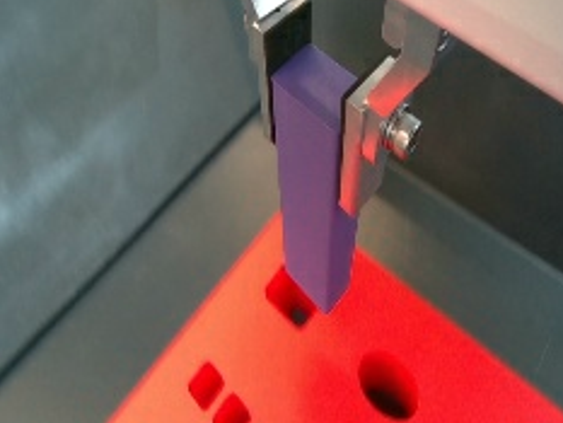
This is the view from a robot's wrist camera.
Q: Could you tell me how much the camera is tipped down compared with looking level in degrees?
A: 49
